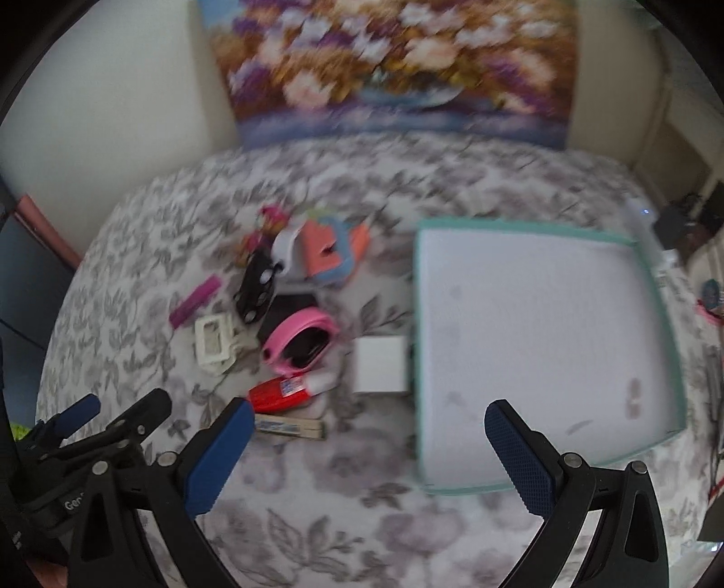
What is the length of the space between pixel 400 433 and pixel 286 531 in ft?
0.43

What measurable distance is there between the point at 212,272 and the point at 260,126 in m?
0.30

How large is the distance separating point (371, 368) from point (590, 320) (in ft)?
0.72

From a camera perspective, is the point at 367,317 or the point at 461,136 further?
the point at 461,136

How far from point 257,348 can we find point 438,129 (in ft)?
1.38

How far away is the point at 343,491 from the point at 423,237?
0.24 metres

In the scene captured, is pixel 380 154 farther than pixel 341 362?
Yes

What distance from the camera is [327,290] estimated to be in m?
0.27

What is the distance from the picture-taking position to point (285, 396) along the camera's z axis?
20.7 cm

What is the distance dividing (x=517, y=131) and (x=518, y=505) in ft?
1.66

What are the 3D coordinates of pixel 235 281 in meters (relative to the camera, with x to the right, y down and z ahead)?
(-0.150, -0.043, 0.290)

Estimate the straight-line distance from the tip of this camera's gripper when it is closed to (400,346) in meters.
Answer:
0.08

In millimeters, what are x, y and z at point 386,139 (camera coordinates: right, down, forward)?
(31, -285, 376)

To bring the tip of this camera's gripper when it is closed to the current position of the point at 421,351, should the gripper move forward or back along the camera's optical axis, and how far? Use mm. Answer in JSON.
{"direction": "forward", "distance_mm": 68}

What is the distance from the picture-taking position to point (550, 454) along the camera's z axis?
2.53 inches

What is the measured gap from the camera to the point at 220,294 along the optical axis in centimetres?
28.5

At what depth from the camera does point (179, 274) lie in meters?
0.31

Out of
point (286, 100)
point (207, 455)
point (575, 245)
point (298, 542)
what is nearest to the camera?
point (207, 455)

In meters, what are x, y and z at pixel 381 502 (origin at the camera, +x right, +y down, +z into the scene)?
(0.011, 0.140, 0.178)

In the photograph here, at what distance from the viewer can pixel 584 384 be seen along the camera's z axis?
186 millimetres

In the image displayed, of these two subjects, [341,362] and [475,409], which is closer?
[475,409]

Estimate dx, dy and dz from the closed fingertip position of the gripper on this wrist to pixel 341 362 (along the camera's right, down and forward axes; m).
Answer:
(-0.022, 0.000, 0.103)

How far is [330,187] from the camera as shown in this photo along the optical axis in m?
0.34

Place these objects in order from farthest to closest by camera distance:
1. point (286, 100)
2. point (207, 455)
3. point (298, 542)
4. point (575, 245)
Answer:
1. point (286, 100)
2. point (575, 245)
3. point (298, 542)
4. point (207, 455)

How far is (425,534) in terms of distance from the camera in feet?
0.53

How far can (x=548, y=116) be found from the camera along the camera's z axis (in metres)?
0.29

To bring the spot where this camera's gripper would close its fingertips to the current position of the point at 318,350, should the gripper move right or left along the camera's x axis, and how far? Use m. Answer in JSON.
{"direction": "left", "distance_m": 0.041}
